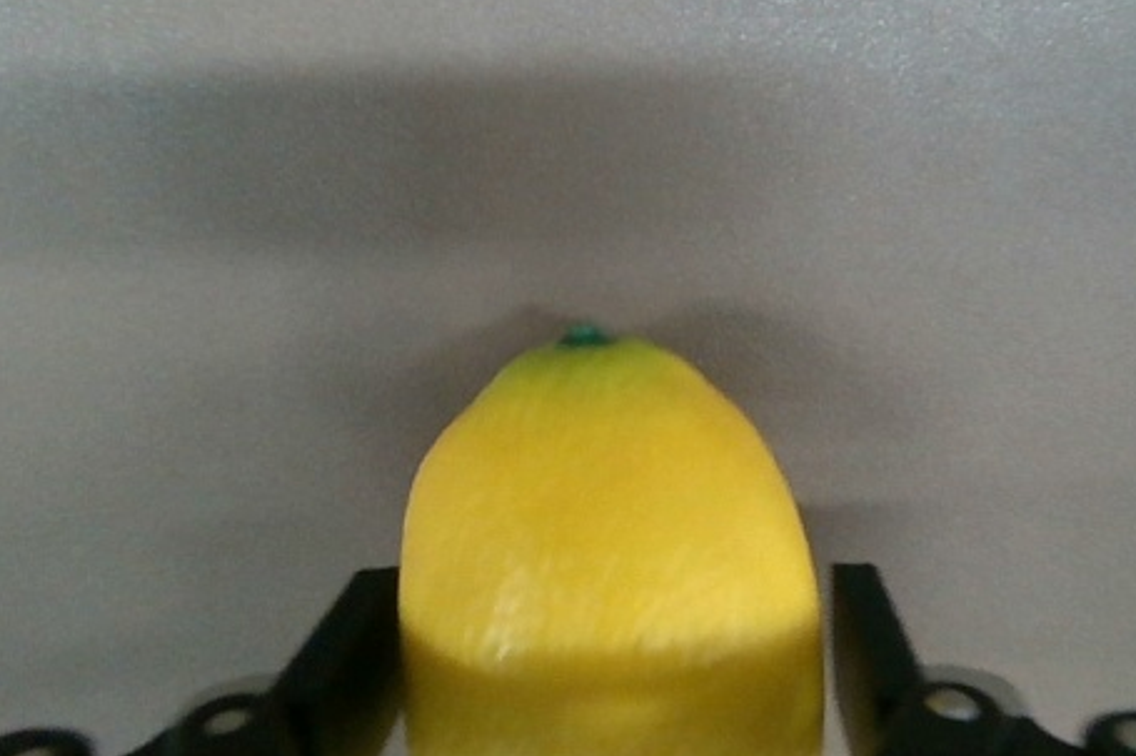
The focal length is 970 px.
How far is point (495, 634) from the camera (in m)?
0.119
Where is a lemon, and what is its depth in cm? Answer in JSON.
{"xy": [610, 585], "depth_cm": 11.9}
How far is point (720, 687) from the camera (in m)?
0.119
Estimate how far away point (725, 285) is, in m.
0.166
